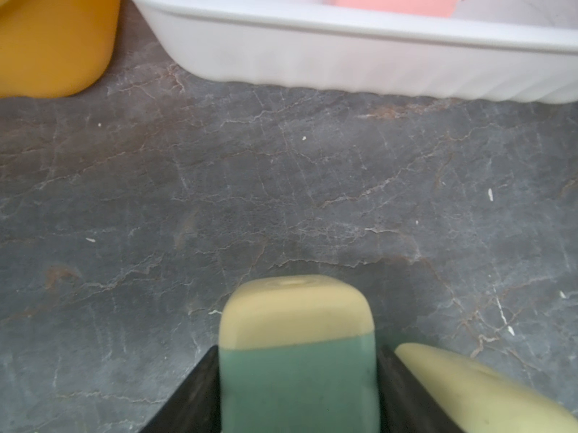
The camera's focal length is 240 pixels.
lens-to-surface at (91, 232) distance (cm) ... 15.6
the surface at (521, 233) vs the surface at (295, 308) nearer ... surface at (295, 308)
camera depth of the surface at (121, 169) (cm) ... 16.3
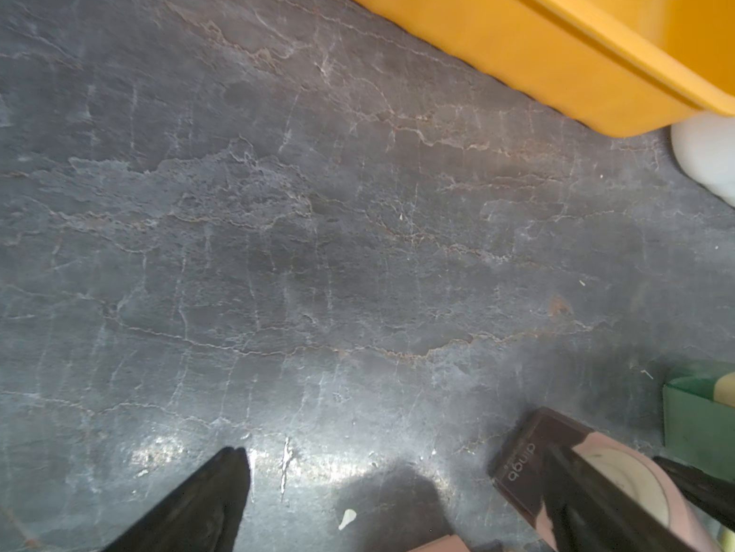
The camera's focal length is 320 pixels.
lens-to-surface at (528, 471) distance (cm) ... 17.1
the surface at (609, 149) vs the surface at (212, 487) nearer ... surface at (212, 487)
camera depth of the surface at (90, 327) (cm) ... 14.1
